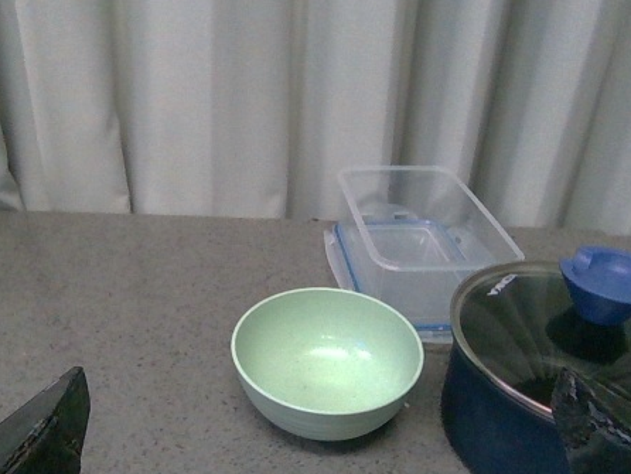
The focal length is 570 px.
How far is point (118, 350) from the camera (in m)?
0.478
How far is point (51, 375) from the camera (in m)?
0.451
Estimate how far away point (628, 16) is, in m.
0.597
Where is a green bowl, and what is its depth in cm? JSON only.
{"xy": [327, 360], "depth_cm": 45.1}
